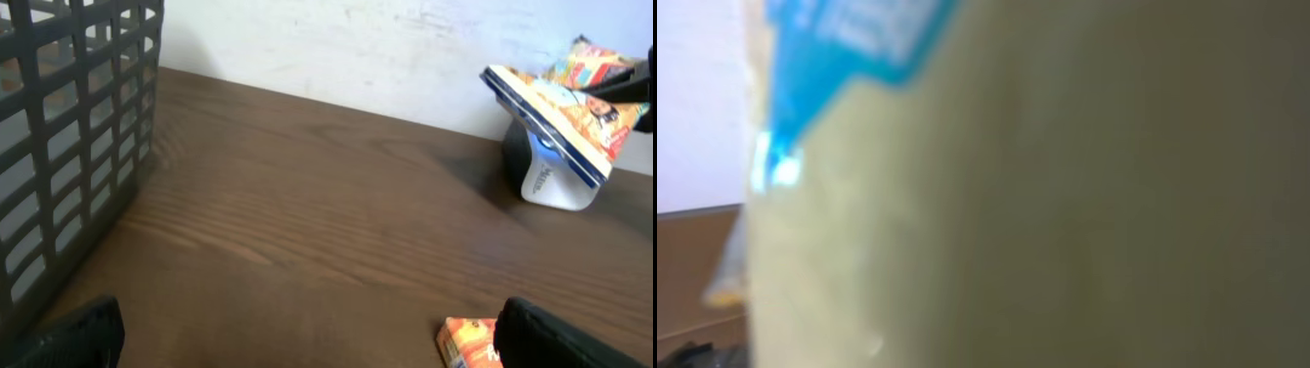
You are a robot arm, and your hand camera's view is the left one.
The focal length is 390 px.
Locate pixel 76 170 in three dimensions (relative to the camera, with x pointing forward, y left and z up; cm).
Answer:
(22.9, 15.1, 0.8)

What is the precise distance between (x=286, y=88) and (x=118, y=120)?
0.375 m

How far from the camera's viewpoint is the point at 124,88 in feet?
0.854

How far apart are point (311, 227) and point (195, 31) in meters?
0.378

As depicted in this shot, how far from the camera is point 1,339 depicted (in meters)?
0.196

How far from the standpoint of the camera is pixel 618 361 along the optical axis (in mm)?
67

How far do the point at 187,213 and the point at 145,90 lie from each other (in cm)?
11.6

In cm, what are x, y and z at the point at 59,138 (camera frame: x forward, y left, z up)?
(21.6, 15.3, 2.6)

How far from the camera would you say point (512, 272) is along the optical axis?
1.231 feet

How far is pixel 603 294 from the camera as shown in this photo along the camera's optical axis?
37.7 cm

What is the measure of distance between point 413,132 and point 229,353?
16.69 inches

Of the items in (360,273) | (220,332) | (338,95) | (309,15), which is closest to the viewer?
(220,332)

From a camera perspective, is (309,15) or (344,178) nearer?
(344,178)

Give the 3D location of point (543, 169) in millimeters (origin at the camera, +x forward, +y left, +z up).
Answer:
(460, -247, 17)

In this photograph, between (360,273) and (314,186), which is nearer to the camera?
(360,273)

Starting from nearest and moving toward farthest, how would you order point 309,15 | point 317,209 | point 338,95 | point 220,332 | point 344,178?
point 220,332
point 317,209
point 344,178
point 309,15
point 338,95

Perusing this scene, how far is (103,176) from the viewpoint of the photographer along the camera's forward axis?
259 millimetres

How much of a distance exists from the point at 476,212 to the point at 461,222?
3.3cm

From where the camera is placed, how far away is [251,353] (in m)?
0.254

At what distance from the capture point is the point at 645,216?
517mm

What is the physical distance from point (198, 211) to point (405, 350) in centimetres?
20.8

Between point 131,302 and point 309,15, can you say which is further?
point 309,15

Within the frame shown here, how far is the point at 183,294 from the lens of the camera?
0.279m
